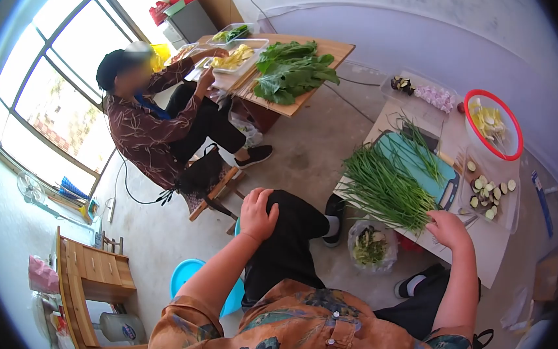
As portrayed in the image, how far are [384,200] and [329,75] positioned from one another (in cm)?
51.4

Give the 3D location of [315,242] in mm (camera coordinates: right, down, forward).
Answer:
(163, 305, 863)

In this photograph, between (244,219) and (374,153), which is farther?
(374,153)

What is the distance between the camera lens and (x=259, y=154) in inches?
46.94

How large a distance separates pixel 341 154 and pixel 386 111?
36.8 centimetres

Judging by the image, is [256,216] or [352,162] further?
[352,162]

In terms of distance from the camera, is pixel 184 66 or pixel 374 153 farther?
pixel 184 66

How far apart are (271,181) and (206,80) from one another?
0.650 metres

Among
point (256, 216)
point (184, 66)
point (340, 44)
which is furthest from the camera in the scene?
point (184, 66)

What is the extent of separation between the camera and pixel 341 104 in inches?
47.52

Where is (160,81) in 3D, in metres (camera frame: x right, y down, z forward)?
(-0.649, -0.502, 0.873)

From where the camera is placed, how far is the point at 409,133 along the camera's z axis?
678 millimetres

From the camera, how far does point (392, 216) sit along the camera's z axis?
0.587 m

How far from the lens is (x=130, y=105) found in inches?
25.07

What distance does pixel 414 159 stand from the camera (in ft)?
2.067

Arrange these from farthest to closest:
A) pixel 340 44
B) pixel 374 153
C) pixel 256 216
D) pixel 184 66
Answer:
pixel 184 66 → pixel 340 44 → pixel 374 153 → pixel 256 216

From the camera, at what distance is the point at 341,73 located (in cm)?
126.6

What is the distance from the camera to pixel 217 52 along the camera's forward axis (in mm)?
978

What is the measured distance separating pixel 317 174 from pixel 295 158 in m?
0.168

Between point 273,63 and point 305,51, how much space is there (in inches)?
7.50

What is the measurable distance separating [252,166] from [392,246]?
90.7 cm

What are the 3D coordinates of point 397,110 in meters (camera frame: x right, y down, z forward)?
(0.515, -0.278, 0.733)

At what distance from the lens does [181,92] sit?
3.466 ft
